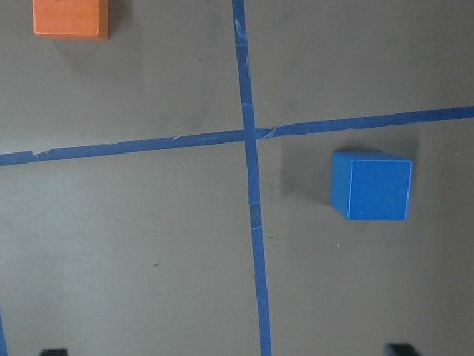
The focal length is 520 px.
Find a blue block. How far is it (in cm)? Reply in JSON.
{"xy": [371, 185], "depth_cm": 40.6}
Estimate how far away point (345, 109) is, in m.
0.446
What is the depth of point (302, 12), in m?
0.433
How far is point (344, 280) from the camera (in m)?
0.472
